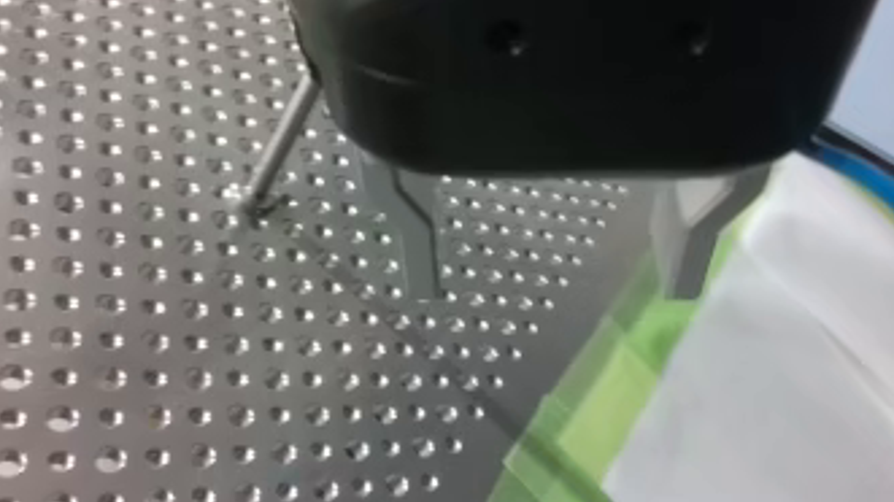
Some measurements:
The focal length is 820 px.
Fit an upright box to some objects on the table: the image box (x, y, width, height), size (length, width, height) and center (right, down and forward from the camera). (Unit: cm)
metal rod: [243, 73, 78, 140]; [0.9, 0.5, 7.2]; [-6.7, -4.0, 32.8] cm

